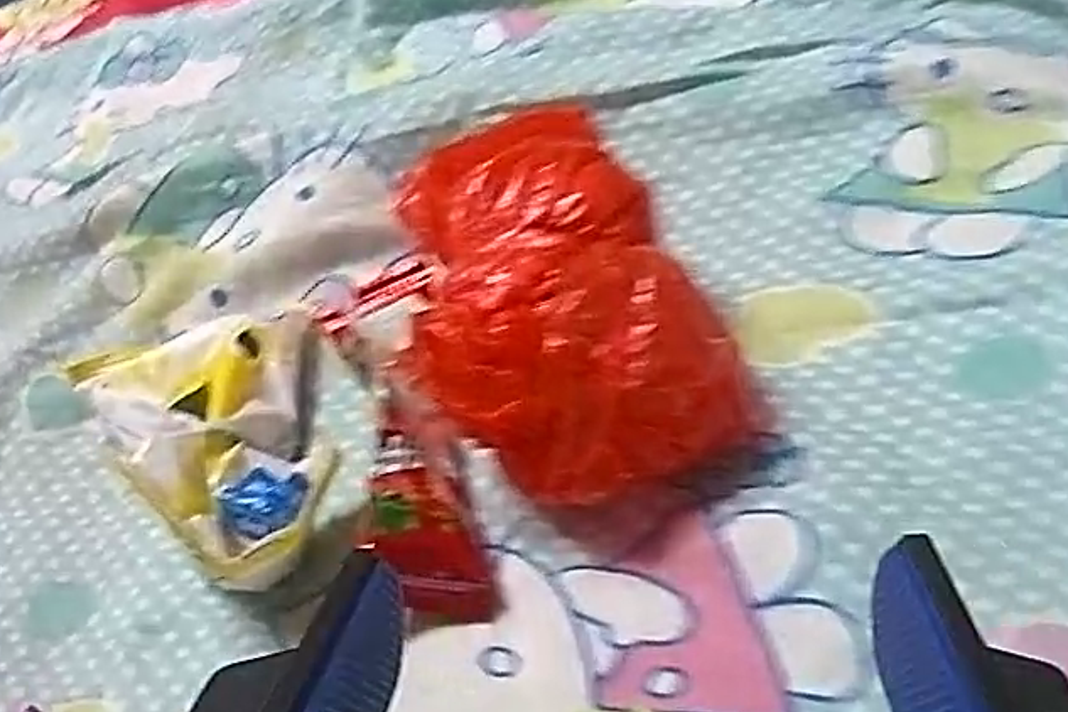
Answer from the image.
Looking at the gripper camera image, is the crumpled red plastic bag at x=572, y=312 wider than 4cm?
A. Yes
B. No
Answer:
A.
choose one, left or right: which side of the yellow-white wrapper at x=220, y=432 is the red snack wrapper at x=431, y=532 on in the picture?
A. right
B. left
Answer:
A.
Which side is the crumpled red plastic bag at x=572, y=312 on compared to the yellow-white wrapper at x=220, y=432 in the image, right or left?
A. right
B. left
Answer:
A.
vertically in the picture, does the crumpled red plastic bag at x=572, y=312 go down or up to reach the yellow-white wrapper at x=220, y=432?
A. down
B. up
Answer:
A.
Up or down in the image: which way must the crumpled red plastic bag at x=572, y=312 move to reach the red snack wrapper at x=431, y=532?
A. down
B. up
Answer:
A.
